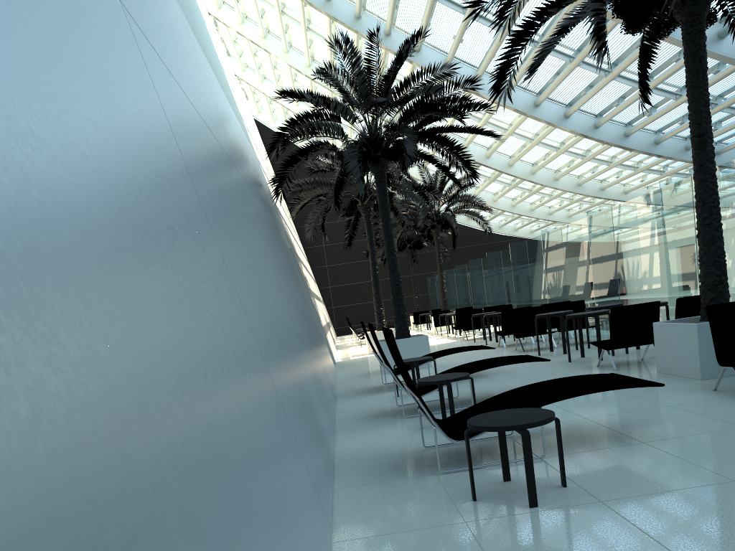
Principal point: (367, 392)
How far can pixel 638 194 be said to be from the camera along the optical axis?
24.9 meters

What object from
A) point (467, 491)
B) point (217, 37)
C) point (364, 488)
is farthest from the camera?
point (217, 37)

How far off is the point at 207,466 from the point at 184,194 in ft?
6.13

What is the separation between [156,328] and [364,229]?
3637cm

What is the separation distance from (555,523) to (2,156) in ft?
10.2

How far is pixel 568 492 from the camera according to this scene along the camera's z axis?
3975 millimetres

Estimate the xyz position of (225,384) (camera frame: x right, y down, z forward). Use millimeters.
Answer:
(-559, -30, 2457)

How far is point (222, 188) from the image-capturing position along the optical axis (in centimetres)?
506

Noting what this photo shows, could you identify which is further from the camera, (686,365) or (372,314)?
(372,314)

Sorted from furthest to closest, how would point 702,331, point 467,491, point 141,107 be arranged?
1. point 702,331
2. point 467,491
3. point 141,107

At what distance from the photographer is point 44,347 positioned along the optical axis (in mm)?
1119

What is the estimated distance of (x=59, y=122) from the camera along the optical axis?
166 centimetres

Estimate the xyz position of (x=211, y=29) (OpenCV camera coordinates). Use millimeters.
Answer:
(-4812, -11189, 19288)

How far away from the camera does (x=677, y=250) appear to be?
9776mm

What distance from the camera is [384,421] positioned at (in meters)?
7.37

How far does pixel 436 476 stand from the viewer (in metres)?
4.76

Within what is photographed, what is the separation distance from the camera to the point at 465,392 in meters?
8.74

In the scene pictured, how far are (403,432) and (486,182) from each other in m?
24.3

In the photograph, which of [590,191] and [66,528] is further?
[590,191]

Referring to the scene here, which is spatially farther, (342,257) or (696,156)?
(342,257)

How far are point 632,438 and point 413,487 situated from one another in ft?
6.20

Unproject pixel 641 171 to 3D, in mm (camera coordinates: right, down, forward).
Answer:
(9447, -7620, 21588)

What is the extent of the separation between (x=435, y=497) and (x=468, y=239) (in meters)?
34.9
